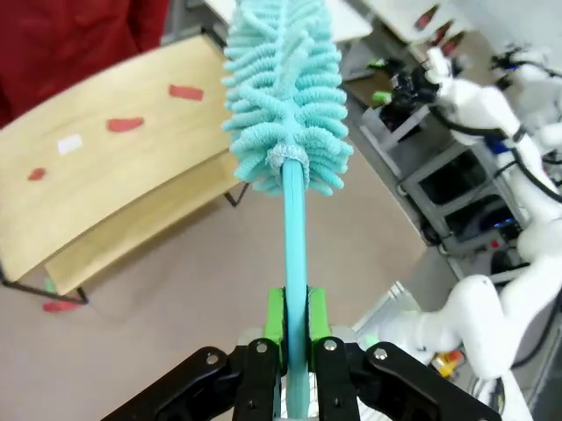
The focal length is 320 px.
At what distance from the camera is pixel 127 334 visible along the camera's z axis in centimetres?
56.4

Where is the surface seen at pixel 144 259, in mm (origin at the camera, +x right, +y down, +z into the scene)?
(-298, 90, 624)

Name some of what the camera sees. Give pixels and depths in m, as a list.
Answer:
- teal duster (285, 96): 0.141 m

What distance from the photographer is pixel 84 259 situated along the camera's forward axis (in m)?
0.444

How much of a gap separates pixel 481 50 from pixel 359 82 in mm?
1011

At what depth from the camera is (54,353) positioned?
0.494 m

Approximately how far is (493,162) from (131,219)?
1664mm

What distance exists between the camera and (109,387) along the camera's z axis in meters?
0.514

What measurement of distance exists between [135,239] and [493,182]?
1676 mm

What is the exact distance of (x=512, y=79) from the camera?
1738 mm

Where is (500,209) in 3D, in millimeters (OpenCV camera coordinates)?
(1529, -52, 1917)

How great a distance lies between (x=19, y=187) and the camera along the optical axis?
281mm

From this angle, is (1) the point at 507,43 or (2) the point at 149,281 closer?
(2) the point at 149,281

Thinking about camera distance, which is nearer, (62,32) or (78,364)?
(62,32)

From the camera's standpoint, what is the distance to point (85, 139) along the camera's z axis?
0.326 metres

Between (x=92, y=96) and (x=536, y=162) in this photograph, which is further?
(x=536, y=162)

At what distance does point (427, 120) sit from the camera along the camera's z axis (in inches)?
95.91

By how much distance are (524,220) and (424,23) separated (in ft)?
4.026
